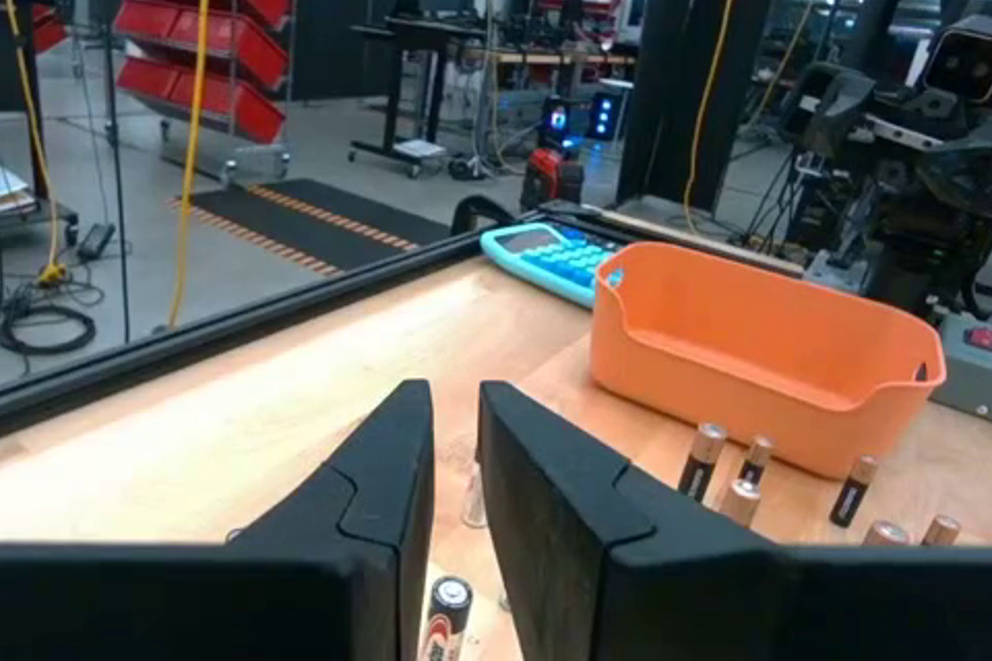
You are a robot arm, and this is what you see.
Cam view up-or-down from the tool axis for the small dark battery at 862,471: Down
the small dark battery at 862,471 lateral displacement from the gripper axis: Right 237 mm
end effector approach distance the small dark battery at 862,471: 207 mm
